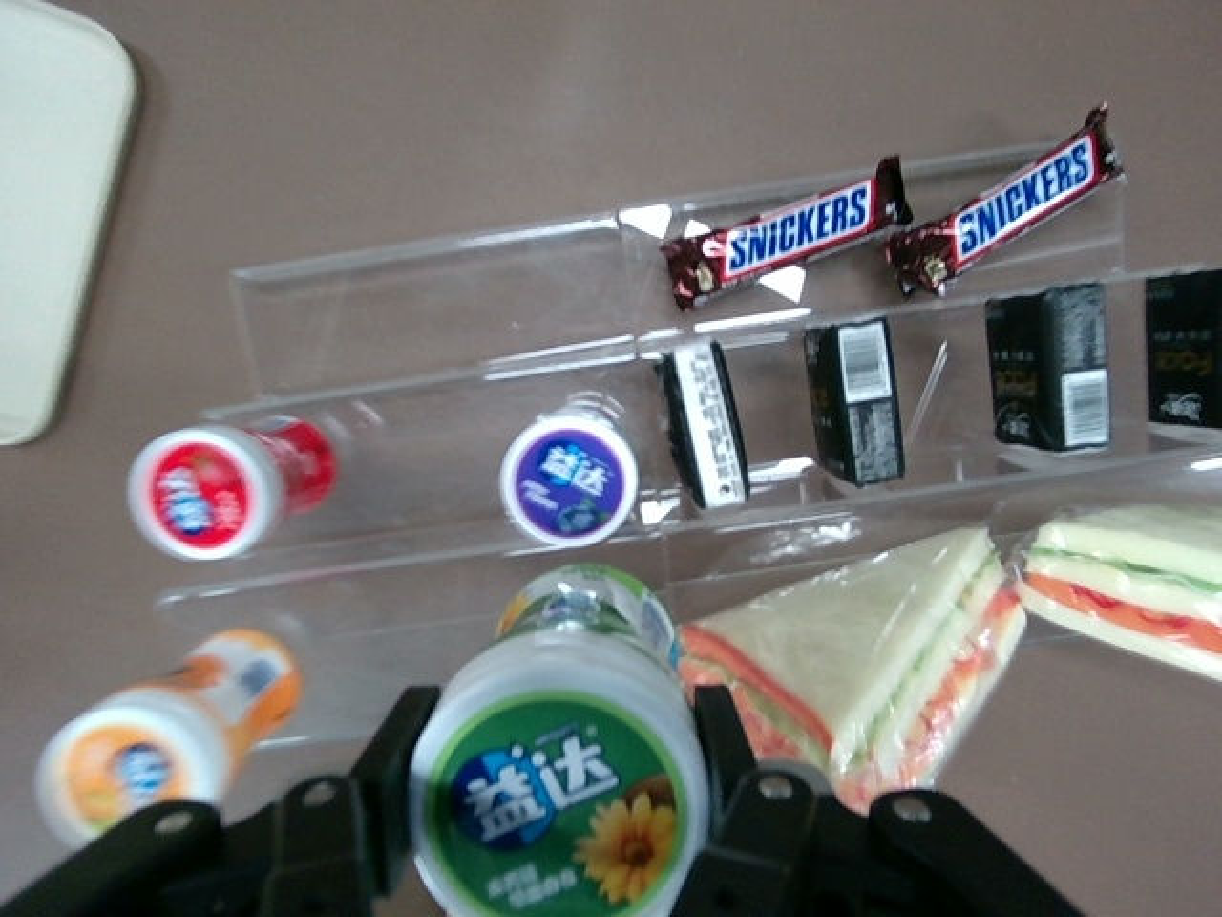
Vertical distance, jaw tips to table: 316 millimeters.
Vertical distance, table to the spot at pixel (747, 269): 41 millimeters.
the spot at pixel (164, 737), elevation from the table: 227 millimeters.
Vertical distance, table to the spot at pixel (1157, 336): 99 millimeters.
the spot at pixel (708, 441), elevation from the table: 137 millimeters.
